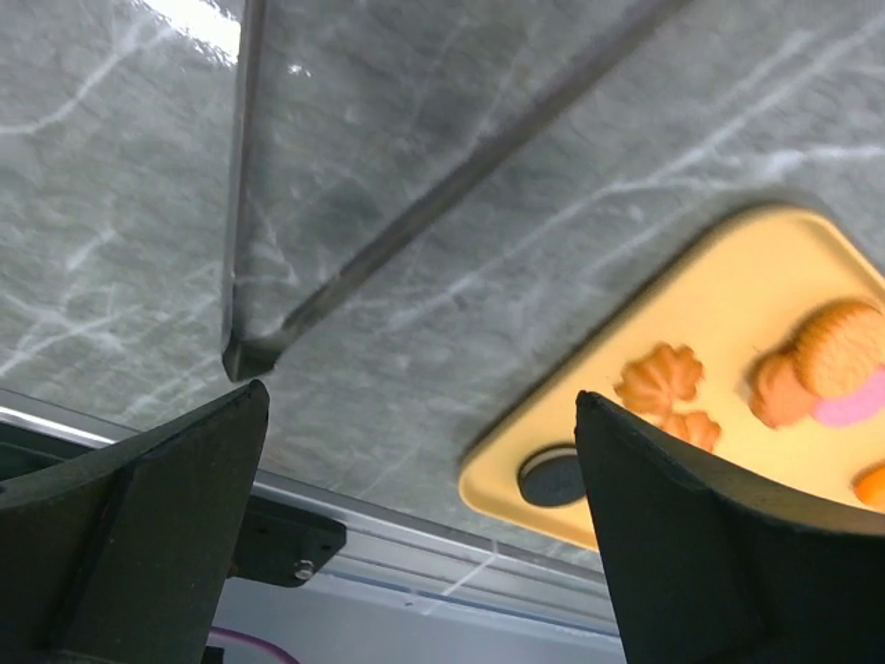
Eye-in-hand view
So in this frame, is the gripper off to the right or the left of the yellow tray at (733, 300)?

Left

For the gripper to distance itself from the orange cookie at (840, 345), does it need to move left or right?

Left

